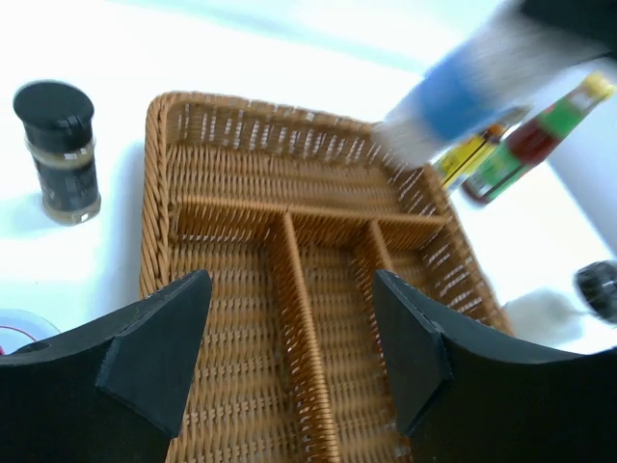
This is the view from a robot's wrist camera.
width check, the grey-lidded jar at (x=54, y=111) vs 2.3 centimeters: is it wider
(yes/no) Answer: yes
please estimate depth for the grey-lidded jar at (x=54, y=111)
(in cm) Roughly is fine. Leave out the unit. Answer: 22
